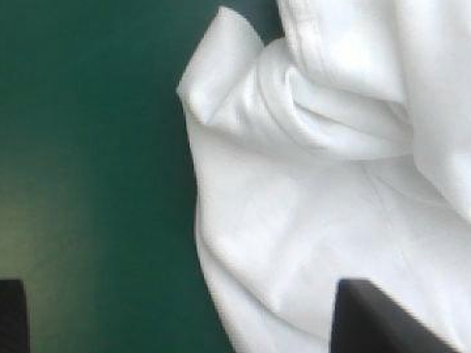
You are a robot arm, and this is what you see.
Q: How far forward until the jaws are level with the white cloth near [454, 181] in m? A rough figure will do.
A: 0.11 metres
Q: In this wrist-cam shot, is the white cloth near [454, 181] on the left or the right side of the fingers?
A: Right
